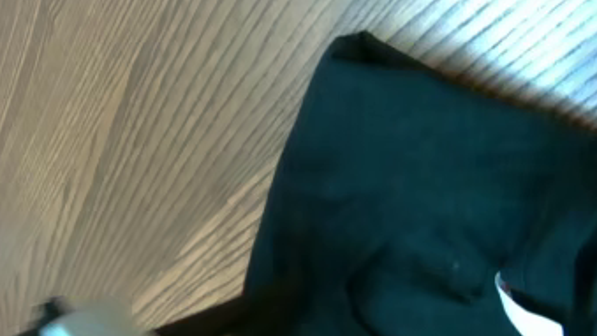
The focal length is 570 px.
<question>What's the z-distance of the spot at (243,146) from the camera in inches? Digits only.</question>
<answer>14.5</answer>
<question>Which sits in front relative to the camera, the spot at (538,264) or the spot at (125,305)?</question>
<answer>spot at (538,264)</answer>
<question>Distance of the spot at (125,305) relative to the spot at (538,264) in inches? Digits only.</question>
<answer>15.0</answer>
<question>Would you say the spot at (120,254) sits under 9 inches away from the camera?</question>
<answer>no</answer>
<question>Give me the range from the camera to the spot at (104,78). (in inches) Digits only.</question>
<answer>16.7</answer>
